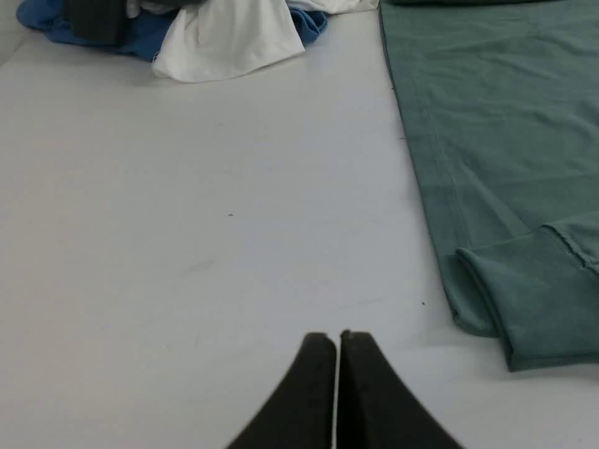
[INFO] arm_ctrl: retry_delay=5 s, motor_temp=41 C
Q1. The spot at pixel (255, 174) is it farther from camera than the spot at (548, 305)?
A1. Yes.

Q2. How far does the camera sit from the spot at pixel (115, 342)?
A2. 29.9cm.

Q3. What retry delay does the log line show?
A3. 5 s

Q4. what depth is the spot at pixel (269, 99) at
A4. 49.0cm.

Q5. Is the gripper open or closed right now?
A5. Closed, or very nearly.

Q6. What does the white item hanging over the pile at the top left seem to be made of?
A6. It seems to be made of soft fabric.

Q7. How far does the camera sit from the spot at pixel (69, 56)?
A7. 62.1cm.

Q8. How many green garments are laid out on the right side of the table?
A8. There looks to be one green garment on the right.

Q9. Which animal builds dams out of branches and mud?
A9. The beaver.

